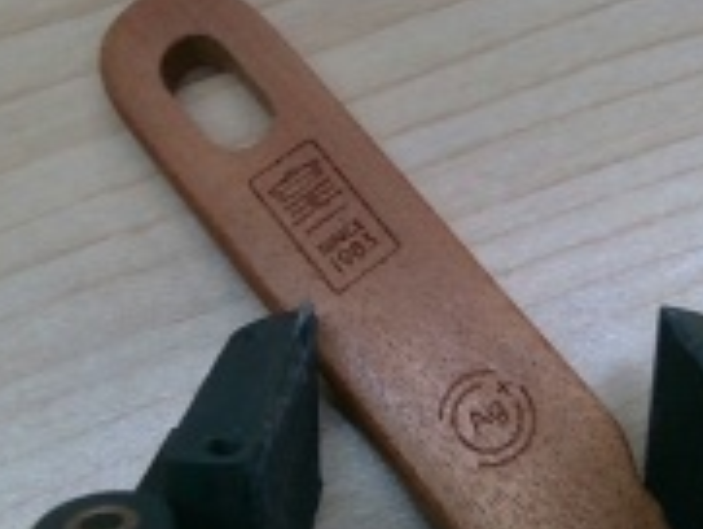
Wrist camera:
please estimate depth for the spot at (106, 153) About 5in.
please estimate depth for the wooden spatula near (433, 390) About 4in.
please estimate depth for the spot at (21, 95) About 5in.
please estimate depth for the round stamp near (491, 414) About 4in.
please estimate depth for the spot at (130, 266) About 5in.
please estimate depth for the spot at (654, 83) About 5in.
